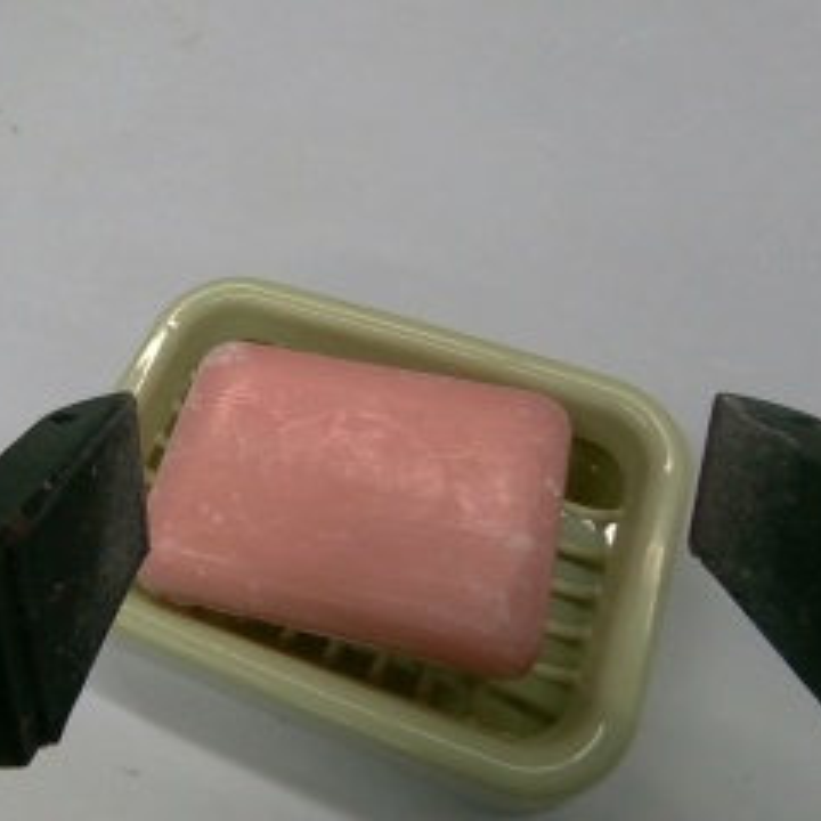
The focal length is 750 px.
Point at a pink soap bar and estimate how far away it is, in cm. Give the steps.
Pixel: (364, 504)
Edge pixels: (159, 471), (557, 541)
Apparent span = sqrt((557 - 159)^2 + (541 - 471)^2) = 404 px
Actual span: about 7.5 cm
Depth = focal length * actual span / apparent span = 750 * 7.5 / 404 = 13.9 cm
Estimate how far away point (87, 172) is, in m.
0.25
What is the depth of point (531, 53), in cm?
25.4
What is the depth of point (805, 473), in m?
0.08
